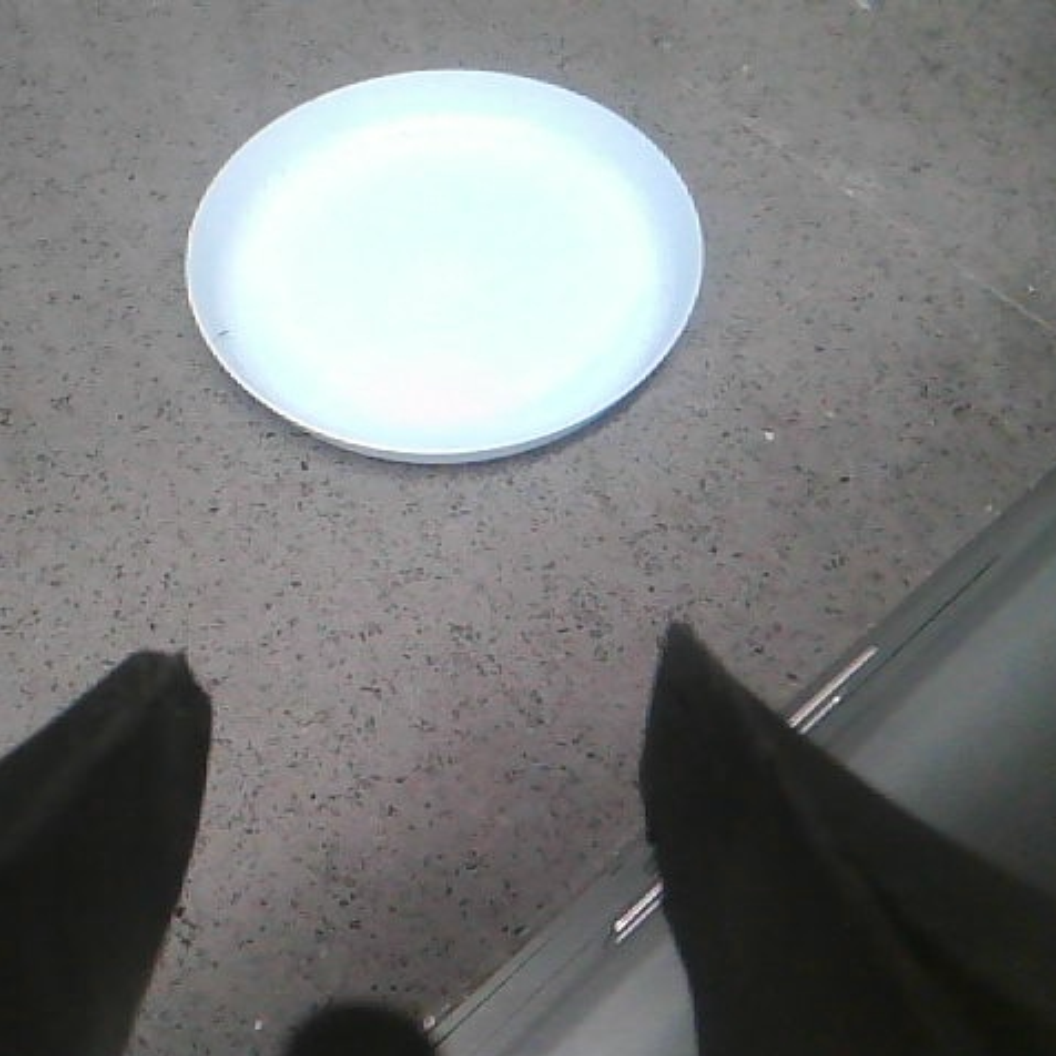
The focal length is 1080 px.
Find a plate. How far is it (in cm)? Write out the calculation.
Location: (447, 260)
Endpoints: (185, 267), (699, 267)
Span in pixels = 699 - 185 = 514 px
Physical span: about 18.2 cm
Distance from the camera = focal length * physical span / span in pixels = 1080 * 18.2 / 514 = 38.2 cm
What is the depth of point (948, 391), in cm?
37.0
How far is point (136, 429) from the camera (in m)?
0.376
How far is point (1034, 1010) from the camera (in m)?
0.061
